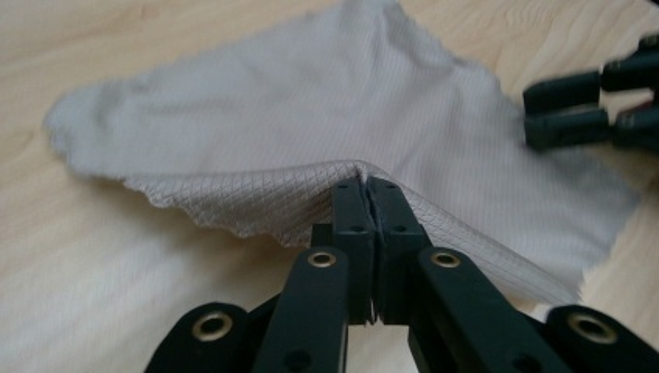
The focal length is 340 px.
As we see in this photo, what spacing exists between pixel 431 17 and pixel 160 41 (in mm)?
199

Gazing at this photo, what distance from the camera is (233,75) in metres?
0.205

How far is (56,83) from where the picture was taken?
0.599 ft

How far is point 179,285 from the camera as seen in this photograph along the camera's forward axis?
14.4 cm

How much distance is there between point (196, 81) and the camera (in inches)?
7.80

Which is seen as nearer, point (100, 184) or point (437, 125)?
point (100, 184)

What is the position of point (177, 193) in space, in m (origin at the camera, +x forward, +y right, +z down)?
(0.103, -0.046, 0.002)

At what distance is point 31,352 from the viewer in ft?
0.409

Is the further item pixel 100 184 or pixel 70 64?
pixel 70 64

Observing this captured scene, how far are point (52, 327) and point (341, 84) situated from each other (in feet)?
0.611

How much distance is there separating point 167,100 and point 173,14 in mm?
75

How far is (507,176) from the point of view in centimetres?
20.0

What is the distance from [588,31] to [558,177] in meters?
0.178

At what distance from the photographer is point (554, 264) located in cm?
17.5

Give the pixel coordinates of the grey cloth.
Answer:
(311, 117)

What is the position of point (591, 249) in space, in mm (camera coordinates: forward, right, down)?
(183, 143, 34)

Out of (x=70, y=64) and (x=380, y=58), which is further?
(x=380, y=58)

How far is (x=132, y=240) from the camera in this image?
0.490ft
